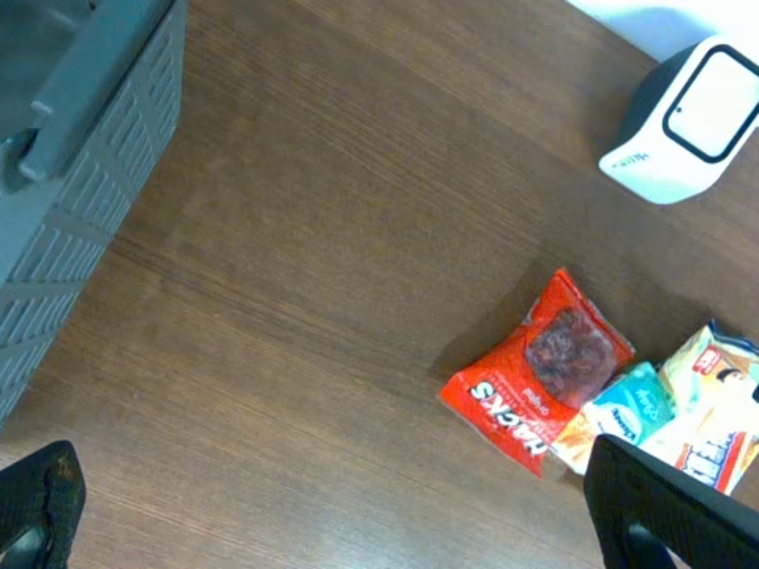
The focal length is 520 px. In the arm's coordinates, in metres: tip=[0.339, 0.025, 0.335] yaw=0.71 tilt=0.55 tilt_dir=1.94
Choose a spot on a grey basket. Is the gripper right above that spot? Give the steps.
Grey basket: pixel (57, 198)
Going straight down, the gripper lands at: (254, 349)
Gap right in the image ≈ -0.073 m
Gap up in the image ≈ 0.064 m
Image right, in the arm's axes = (cos(yaw), sin(yaw)) = (cos(0.71), sin(0.71)) = (0.758, 0.652)
Image up, in the arm's axes = (-sin(yaw), cos(yaw)) = (-0.652, 0.758)
Move = gap right × image right + gap up × image up = -0.073 × (0.758, 0.652) + 0.064 × (-0.652, 0.758) = (-0.097, 0.001) m
Goal = tip + move = (0.339, 0.025) + (-0.097, 0.001) = (0.242, 0.026) m
Distance to move = √((-0.097)² + 0.001²) = 0.097 m
Lined up (within 0.02 m)? 0.097 ≥ 0.02, so no
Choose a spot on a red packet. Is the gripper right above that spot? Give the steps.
Red packet: pixel (521, 392)
Going straight down, the gripper lands at: (254, 349)
Gap right in the image ≈ 0.229 m
Gap up in the image ≈ -0.036 m
Image right, in the arm's axes = (cos(yaw), sin(yaw)) = (cos(0.71), sin(0.71)) = (0.758, 0.652)
Image up, in the arm's axes = (-sin(yaw), cos(yaw)) = (-0.652, 0.758)
Move = gap right × image right + gap up × image up = 0.229 × (0.758, 0.652) + (-0.036) × (-0.652, 0.758) = (0.197, 0.122) m
Goal = tip + move = (0.339, 0.025) + (0.197, 0.122) = (0.536, 0.147) m
Distance to move = √(0.197² + 0.122²) = 0.232 m
Lined up (within 0.02 m)? 0.232 ≥ 0.02, so no
